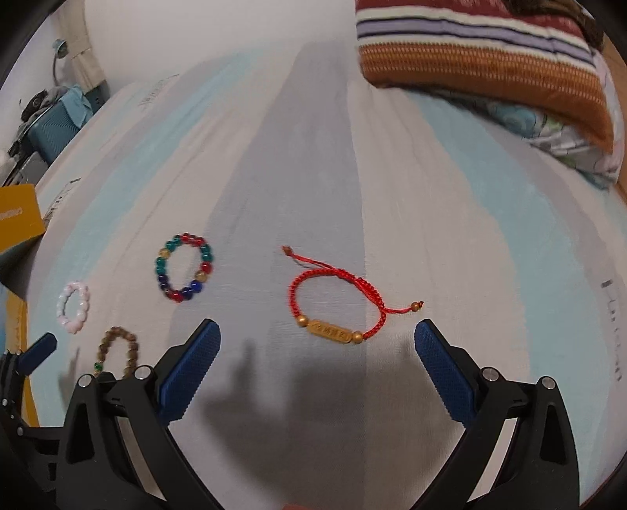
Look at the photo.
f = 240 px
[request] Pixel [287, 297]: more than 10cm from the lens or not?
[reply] yes
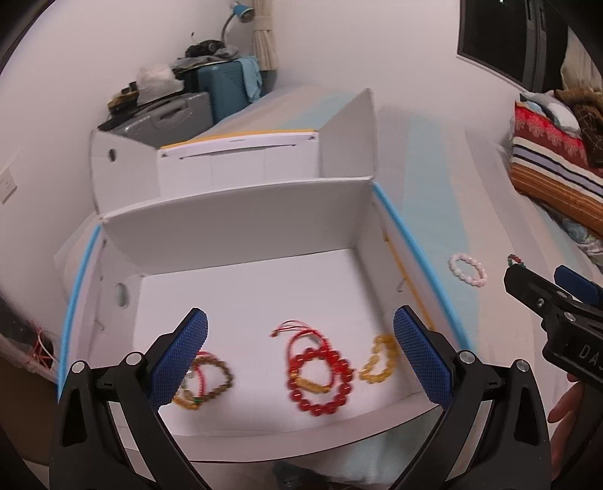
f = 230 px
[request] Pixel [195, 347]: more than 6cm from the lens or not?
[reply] yes
